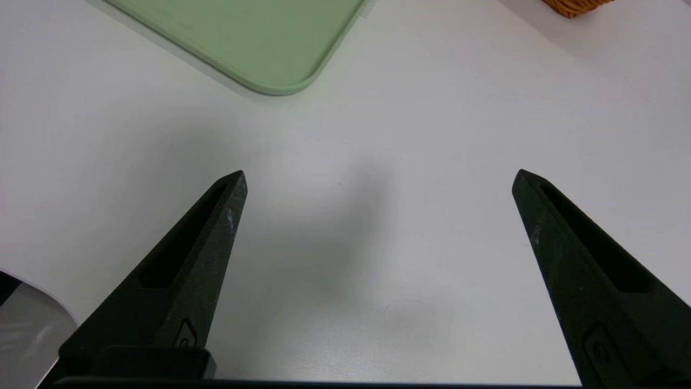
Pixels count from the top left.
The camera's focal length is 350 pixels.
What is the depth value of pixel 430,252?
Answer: Depth: 22.8 cm.
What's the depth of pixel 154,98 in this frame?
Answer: I'd say 20.0 cm.
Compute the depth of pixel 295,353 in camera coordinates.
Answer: It's about 18.7 cm away.
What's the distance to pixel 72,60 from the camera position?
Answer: That's 19.1 cm.
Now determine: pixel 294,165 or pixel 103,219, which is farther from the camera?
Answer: Pixel 294,165 is further away.
